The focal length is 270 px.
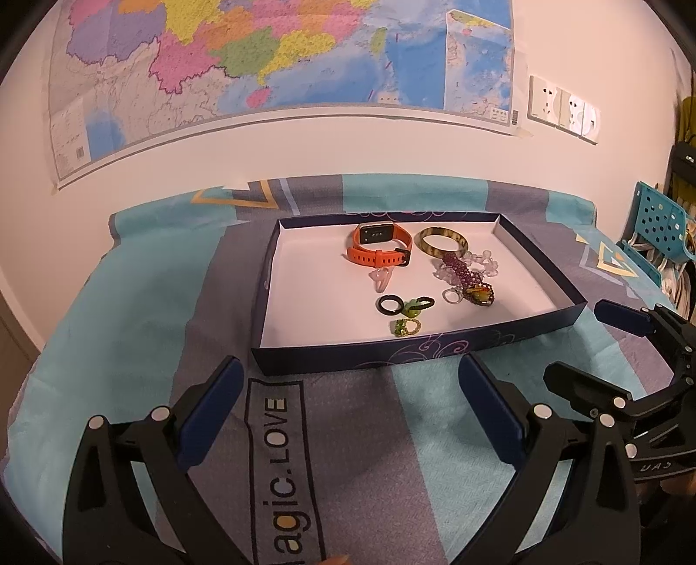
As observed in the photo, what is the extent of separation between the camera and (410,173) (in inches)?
15.71

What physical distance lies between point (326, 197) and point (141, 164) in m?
0.33

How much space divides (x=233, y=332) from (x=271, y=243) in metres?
0.10

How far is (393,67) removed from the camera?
0.29 metres

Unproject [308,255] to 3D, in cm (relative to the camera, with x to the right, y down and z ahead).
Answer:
(-4.5, -2.8, 28.8)

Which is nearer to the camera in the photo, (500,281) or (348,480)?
(348,480)

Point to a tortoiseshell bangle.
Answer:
(442, 241)

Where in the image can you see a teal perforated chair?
[661,226]

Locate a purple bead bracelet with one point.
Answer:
(468, 278)

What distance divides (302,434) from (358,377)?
0.06 m

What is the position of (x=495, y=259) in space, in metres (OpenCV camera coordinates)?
(0.177, -0.026, 0.289)

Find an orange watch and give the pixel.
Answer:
(379, 248)

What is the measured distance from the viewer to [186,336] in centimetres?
19.7

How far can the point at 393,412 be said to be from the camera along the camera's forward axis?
0.511ft

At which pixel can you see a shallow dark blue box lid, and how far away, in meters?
(435, 348), 0.176 meters

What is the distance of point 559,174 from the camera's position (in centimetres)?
40.8

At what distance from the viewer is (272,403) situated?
0.520ft

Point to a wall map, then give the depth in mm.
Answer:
[279,61], 269 mm

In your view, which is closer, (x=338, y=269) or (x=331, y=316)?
(x=331, y=316)

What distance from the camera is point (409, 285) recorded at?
25.0cm

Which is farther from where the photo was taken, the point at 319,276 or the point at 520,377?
the point at 319,276

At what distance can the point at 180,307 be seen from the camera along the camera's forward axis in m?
0.22

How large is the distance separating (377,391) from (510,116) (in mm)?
479
